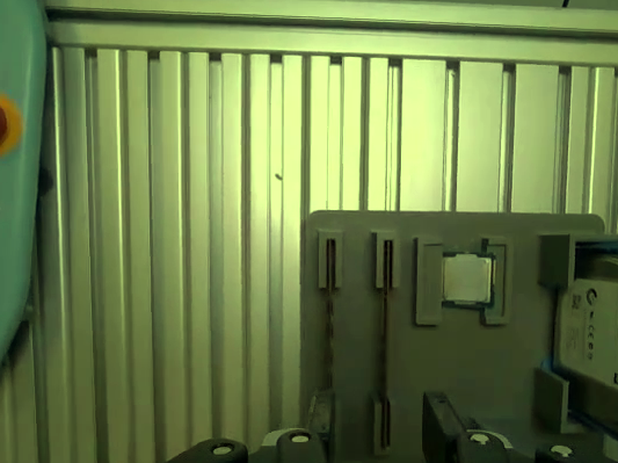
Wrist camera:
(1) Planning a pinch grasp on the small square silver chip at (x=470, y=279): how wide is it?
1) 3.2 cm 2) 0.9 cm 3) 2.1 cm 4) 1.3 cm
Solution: 1
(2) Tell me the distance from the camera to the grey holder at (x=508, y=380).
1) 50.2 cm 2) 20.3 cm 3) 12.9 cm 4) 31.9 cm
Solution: 4
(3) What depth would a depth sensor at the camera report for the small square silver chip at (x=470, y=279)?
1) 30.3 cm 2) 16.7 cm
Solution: 1
